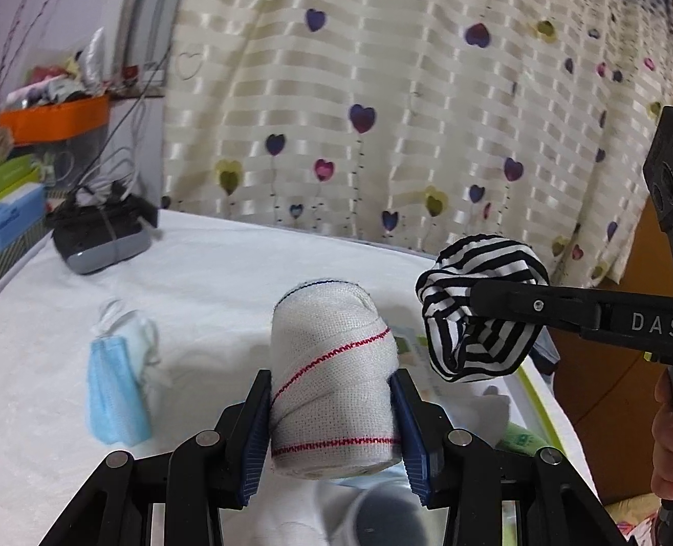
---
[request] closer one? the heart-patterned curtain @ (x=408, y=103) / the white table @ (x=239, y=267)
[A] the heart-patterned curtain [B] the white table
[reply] [B]
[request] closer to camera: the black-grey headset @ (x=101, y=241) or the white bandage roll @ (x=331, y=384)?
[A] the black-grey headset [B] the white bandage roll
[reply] [B]
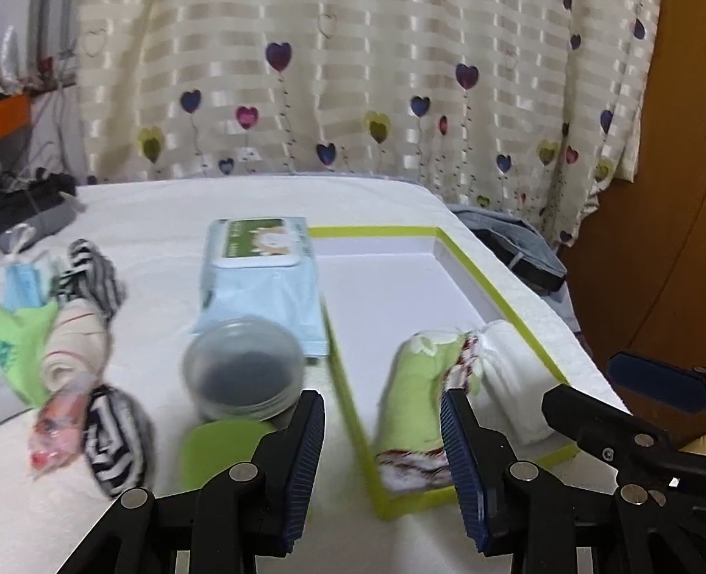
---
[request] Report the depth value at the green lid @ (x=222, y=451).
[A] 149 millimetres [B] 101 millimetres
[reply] [A]
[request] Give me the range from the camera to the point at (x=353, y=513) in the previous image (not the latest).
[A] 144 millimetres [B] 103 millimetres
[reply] [A]
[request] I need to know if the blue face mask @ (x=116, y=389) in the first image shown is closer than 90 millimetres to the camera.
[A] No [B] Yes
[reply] [A]
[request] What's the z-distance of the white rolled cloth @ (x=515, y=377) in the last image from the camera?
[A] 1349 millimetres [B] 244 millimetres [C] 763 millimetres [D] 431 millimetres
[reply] [B]
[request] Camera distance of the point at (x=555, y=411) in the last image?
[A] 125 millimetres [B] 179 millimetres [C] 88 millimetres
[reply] [A]
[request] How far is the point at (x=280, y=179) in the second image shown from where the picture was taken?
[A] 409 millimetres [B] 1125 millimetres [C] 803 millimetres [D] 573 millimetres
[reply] [D]
